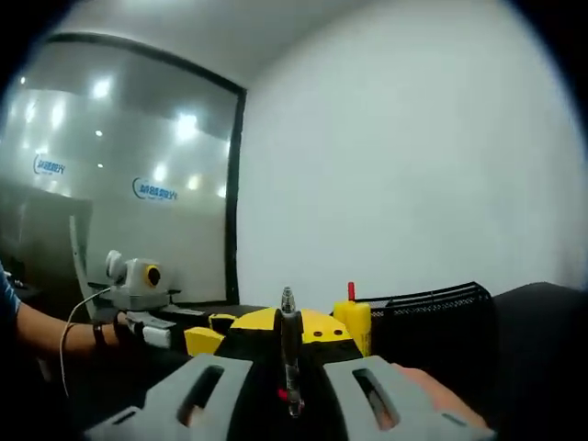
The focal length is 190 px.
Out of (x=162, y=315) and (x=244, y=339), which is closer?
(x=244, y=339)

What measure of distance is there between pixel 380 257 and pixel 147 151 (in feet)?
3.54

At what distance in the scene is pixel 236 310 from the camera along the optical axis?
723mm

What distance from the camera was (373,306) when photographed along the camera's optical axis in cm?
24.5

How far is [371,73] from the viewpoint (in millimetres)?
589

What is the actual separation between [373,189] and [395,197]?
0.250 feet

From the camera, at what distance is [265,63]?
3.756 ft

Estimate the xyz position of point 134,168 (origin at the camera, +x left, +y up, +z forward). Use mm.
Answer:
(727, 236, 657)

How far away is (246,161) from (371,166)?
71.9 cm

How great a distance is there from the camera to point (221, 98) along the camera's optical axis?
1.14 metres

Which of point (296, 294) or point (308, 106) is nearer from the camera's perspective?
point (296, 294)

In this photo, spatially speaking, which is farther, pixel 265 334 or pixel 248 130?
pixel 248 130

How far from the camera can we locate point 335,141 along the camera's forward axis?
672 millimetres

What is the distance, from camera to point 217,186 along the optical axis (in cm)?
101.1

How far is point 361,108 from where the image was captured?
2.008ft

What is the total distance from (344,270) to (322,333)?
532 mm

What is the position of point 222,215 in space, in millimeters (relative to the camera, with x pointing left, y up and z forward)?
(374, 23, 1004)
